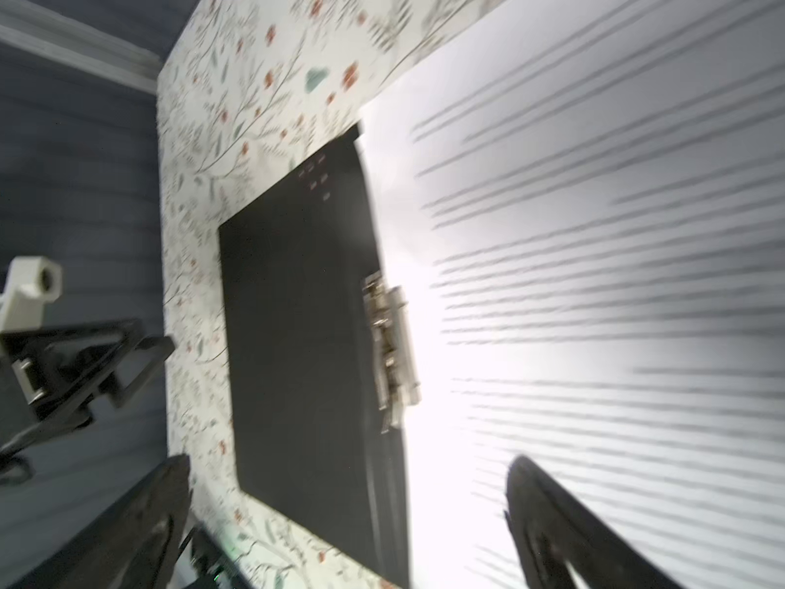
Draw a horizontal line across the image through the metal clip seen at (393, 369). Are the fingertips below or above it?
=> below
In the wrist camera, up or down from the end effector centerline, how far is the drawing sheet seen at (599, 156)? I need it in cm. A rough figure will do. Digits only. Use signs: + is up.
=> 7
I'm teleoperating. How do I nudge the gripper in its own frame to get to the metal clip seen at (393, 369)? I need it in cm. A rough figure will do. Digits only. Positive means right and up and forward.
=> (3, -6, 11)
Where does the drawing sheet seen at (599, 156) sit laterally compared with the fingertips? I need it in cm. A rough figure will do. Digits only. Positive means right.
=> 11
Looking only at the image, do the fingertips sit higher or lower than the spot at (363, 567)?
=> higher
